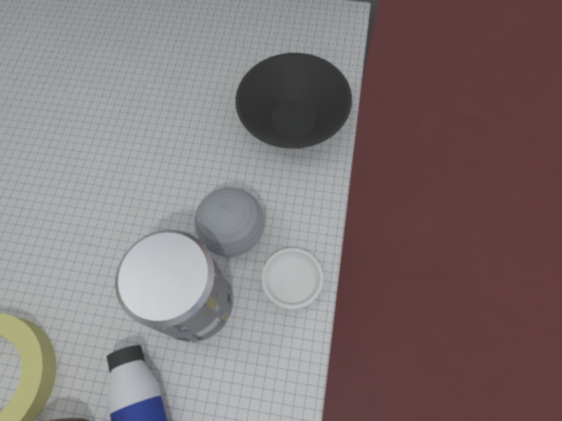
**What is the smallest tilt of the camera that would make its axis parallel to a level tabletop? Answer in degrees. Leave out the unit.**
67

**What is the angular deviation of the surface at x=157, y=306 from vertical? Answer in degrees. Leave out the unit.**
90

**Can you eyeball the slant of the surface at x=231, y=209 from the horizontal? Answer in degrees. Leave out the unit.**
10

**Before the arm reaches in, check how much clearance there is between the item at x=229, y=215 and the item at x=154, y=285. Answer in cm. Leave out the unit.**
0.9

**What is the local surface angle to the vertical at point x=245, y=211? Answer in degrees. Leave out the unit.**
56

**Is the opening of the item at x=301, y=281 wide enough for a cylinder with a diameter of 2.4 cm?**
yes

